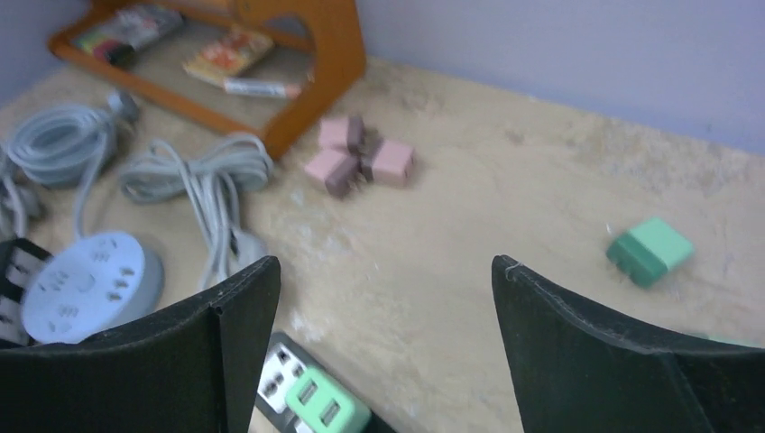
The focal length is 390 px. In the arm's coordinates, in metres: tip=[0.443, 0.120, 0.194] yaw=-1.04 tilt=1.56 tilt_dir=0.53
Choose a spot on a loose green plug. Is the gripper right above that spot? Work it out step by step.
Loose green plug: pixel (649, 250)
Going straight down, the gripper lands at: (421, 390)
Error right in the picture ≈ 0.183 m
Error up in the picture ≈ 0.087 m
Picture right, in the arm's axes = (cos(yaw), sin(yaw)) = (cos(-1.04), sin(-1.04)) = (0.506, -0.862)
Picture up, in the arm's axes = (-sin(yaw), cos(yaw)) = (0.862, 0.506)
Move = error right · picture right + error up · picture up = 0.183 · (0.506, -0.862) + 0.087 · (0.862, 0.506) = (0.168, -0.114) m
New position = tip + move = (0.443, 0.120) + (0.168, -0.114) = (0.611, 0.006) m
Length of the move = √(0.168² + (-0.114)²) = 0.203 m
Lined up (within 0.02 m)? 0.203 ≥ 0.02, so no
